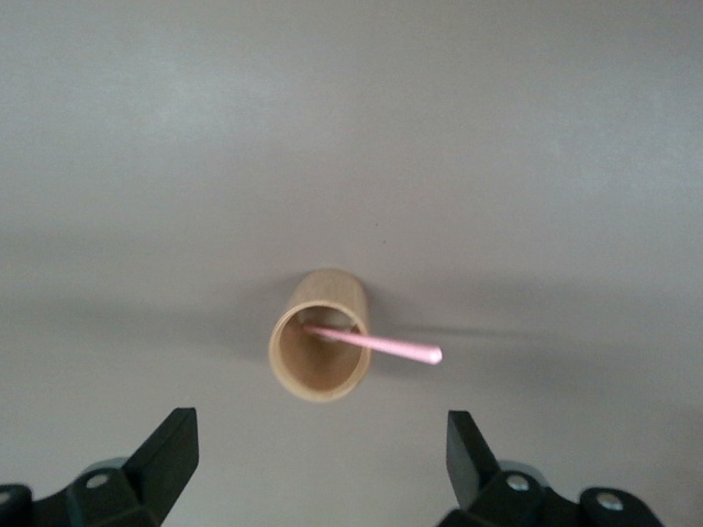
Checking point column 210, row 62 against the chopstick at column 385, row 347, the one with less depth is the chopstick at column 385, row 347.
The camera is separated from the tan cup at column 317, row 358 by 40.4 cm.
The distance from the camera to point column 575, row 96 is 40.3 cm.
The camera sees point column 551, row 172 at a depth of 41.9 cm.
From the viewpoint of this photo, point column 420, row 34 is 39.5 cm away.
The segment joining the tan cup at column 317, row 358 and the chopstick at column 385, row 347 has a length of 12.7 cm.
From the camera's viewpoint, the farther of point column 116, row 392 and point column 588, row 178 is point column 116, row 392.
